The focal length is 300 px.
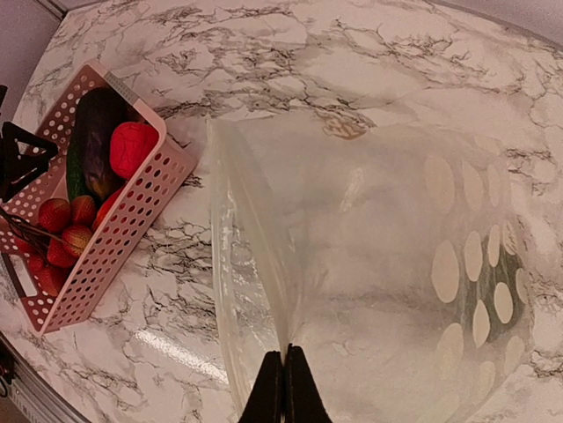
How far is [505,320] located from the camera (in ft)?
0.75

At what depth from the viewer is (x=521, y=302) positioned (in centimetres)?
22.7

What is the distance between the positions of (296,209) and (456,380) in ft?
0.78

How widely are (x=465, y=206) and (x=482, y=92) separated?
0.14 meters

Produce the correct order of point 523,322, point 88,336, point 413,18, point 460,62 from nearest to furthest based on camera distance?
point 523,322
point 460,62
point 413,18
point 88,336

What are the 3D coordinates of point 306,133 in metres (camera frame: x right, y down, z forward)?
(0.033, -0.078, 0.306)

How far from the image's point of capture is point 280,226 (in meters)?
0.29

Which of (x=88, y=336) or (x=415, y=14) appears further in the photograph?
(x=88, y=336)

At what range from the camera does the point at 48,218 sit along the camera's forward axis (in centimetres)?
25.9

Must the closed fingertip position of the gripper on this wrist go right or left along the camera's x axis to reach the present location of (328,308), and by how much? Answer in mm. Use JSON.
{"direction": "right", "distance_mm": 49}

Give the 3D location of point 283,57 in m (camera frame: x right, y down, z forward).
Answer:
(0.011, -0.181, 0.333)

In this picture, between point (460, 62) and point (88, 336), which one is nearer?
point (460, 62)

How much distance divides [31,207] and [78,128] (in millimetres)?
177

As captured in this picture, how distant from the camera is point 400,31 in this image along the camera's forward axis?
306mm

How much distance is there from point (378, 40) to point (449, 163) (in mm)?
168

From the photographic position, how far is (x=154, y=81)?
375mm

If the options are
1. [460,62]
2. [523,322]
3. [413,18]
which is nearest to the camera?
[523,322]

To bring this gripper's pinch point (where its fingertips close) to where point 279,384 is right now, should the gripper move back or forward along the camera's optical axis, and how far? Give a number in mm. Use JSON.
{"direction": "back", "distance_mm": 19}

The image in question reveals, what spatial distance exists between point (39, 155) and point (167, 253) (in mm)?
195

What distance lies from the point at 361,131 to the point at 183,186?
204 mm

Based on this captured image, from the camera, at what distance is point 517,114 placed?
0.26m

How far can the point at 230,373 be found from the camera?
0.29 meters

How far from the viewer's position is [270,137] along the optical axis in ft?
1.02

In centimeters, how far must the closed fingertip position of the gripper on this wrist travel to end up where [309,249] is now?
18.7

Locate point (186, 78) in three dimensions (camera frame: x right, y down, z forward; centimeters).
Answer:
(-11.5, -17.0, 36.2)

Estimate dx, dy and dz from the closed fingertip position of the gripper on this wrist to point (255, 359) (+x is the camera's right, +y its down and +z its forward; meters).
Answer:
(-0.020, 0.099, 0.186)
